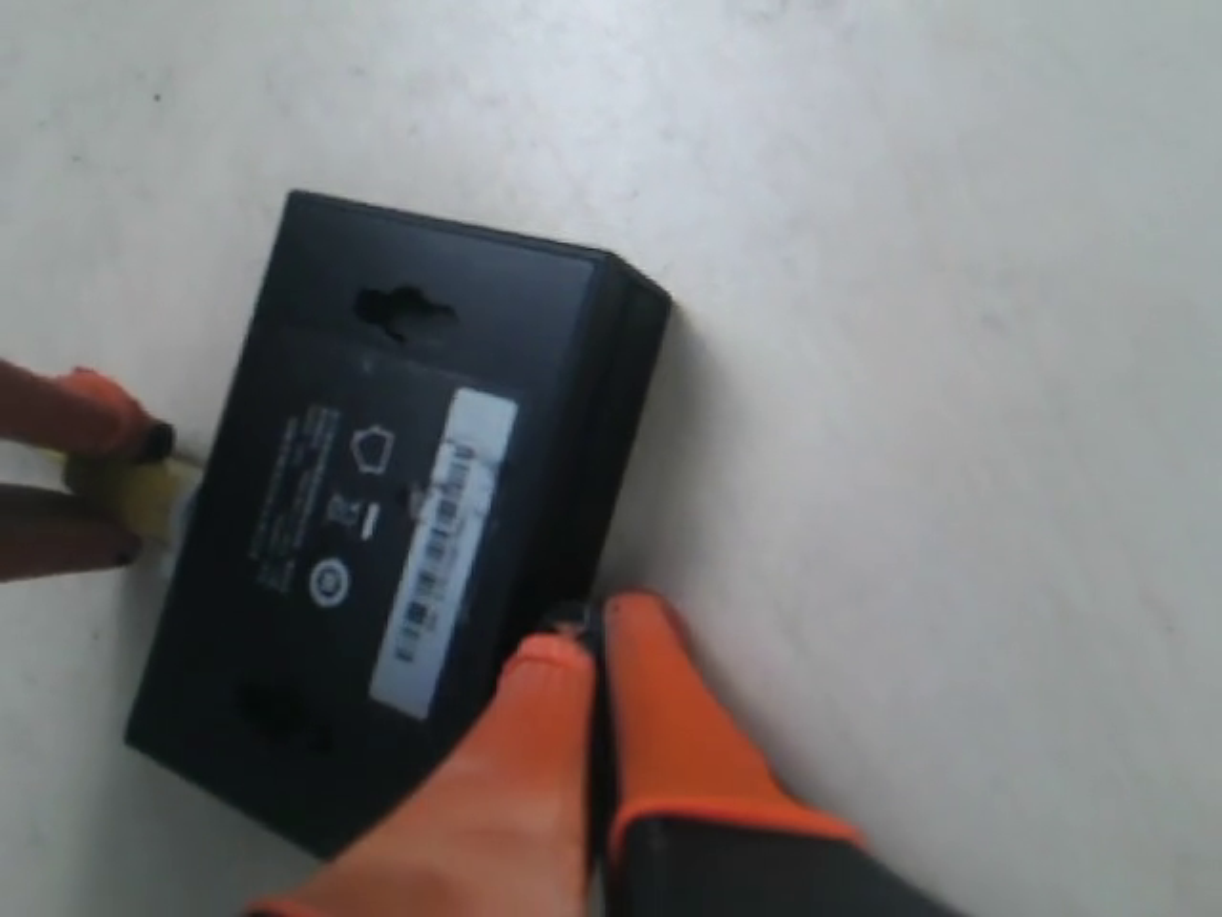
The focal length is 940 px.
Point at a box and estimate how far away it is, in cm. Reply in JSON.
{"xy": [401, 535], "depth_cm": 11.2}
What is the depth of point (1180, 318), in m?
0.103
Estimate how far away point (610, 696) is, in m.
0.098
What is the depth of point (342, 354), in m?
0.118
